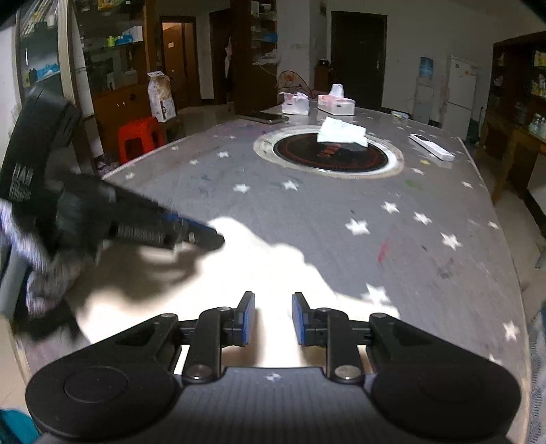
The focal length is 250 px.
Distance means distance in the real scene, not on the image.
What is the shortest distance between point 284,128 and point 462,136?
4.309 meters

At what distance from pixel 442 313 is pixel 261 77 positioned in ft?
13.777

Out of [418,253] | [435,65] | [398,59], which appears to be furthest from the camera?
[398,59]

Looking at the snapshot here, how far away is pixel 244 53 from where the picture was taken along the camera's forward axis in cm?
306.1

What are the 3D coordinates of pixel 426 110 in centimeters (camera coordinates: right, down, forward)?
(272.7, -223.2, 348.1)

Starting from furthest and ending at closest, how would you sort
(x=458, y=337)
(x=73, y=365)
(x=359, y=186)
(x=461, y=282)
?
(x=359, y=186) > (x=461, y=282) > (x=458, y=337) > (x=73, y=365)

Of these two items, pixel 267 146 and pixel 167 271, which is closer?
pixel 167 271

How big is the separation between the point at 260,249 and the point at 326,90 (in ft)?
14.457

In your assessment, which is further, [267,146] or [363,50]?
[363,50]

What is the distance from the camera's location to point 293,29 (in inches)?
123.20

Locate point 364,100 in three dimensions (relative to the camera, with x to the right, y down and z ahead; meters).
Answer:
(1.710, -2.537, 4.019)

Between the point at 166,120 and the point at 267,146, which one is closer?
the point at 267,146

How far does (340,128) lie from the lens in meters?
0.596

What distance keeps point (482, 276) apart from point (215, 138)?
0.579 metres

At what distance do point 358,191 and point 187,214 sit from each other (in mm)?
237

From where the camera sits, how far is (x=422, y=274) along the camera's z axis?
220 millimetres

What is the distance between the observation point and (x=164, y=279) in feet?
0.680

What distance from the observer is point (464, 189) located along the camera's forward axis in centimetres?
37.3

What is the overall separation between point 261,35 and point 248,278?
14.218ft

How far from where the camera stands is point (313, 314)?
103 millimetres

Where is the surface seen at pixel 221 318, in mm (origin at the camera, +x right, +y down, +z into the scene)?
(-19, 31, 91)

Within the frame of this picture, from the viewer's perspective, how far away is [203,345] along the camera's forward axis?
0.069 metres

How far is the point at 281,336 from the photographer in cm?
15.7
